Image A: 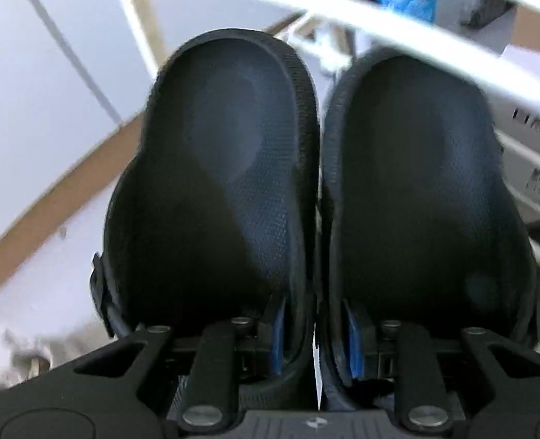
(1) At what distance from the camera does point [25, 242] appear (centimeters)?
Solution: Its depth is about 58.0 centimetres.
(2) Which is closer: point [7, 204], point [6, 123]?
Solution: Point [6, 123] is nearer the lens.
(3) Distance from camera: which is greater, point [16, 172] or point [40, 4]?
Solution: Point [16, 172] is more distant.
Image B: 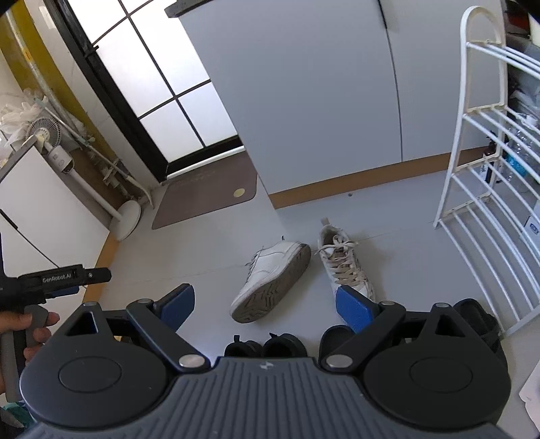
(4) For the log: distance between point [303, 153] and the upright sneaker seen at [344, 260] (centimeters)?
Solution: It's about 34.7 centimetres.
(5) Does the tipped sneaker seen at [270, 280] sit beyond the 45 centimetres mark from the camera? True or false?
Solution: True.
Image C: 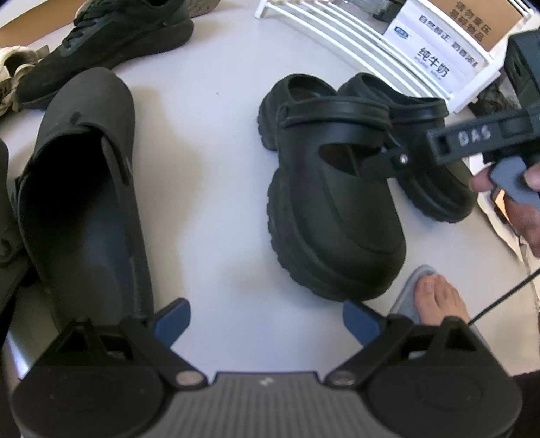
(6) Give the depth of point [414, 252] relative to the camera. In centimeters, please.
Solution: Approximately 29.1 centimetres.
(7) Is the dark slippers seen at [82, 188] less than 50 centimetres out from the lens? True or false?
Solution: True.
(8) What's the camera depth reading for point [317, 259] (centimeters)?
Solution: Its depth is about 18.2 centimetres.
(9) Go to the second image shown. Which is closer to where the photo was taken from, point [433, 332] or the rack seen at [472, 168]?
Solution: It looks like point [433, 332] is nearer.
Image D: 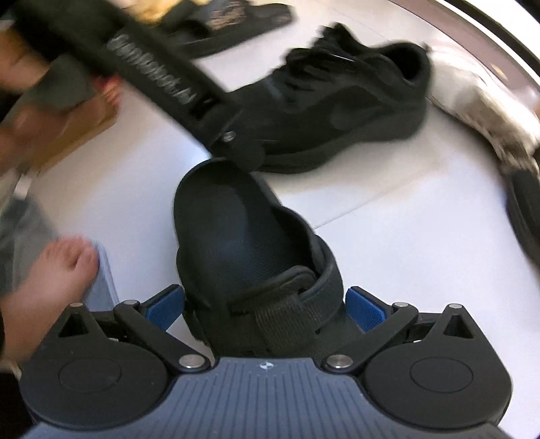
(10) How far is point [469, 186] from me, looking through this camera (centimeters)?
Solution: It's 24.6 centimetres away.
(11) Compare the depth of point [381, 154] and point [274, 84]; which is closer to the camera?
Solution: Point [274, 84] is in front.
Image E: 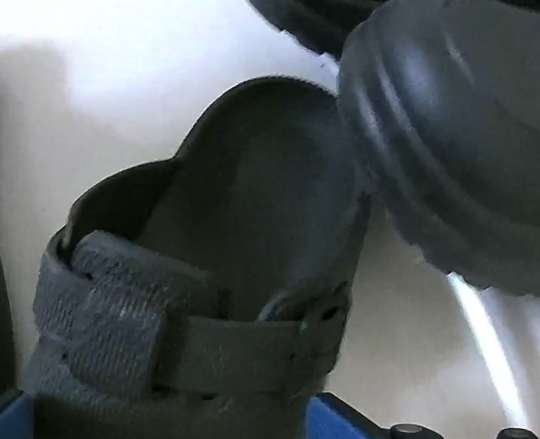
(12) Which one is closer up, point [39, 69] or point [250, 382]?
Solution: It looks like point [250, 382] is nearer.
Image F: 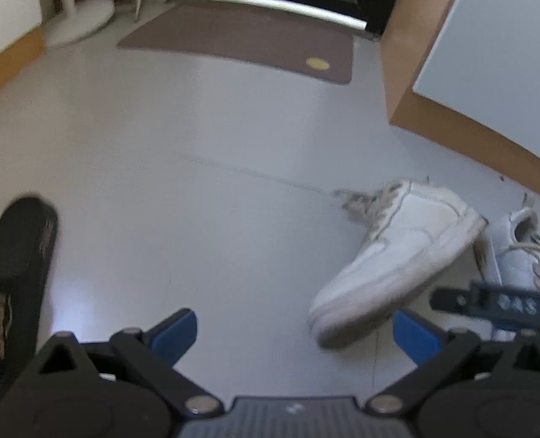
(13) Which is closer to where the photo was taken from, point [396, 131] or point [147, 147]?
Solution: The nearer one is point [147, 147].
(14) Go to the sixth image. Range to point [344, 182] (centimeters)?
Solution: Roughly 44.2 centimetres.
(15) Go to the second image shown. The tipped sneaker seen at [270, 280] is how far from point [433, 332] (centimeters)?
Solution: I get 59.7 centimetres.
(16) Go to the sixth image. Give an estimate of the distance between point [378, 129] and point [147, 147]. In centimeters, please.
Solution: Roughly 39.7 centimetres in a straight line.
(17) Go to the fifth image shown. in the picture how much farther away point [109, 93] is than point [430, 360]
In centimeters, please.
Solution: Depth difference is 7.0 centimetres.
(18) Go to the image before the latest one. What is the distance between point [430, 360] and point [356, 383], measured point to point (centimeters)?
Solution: Approximately 3.3 centimetres.
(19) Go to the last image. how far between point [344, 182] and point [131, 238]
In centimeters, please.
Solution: That's roughly 29.7 centimetres.
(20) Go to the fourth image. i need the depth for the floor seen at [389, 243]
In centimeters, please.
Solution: Looks like 23.0 centimetres.
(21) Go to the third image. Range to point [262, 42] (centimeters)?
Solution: Roughly 38.2 centimetres.
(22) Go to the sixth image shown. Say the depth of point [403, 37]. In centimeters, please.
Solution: It's roughly 57.6 centimetres from the lens.
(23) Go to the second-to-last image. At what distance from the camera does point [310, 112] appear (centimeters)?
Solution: 16.9 centimetres.
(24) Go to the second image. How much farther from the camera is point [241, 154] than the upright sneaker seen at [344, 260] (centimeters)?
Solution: Around 69.7 centimetres deeper.
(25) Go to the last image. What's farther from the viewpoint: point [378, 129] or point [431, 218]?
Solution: Point [378, 129], it's more distant.
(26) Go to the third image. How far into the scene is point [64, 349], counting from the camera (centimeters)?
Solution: Somewhere near 5.9 centimetres.
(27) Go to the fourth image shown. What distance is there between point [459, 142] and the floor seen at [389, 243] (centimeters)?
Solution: Roughly 21.7 centimetres in a straight line.
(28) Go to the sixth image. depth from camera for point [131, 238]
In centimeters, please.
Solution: 35.0 centimetres.
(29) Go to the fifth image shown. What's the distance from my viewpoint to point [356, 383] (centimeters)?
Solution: It's about 19.2 centimetres away.
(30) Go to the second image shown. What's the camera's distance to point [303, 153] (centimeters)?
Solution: Depth: 74.1 centimetres.
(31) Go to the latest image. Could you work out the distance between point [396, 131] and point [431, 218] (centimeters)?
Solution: My estimate is 29.4 centimetres.
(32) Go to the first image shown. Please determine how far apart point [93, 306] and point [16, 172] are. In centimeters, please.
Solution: That's roughly 23.3 centimetres.
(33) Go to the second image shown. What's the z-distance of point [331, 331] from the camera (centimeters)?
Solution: About 55.9 centimetres from the camera.
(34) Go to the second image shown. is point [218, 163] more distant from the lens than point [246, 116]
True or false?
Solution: True.
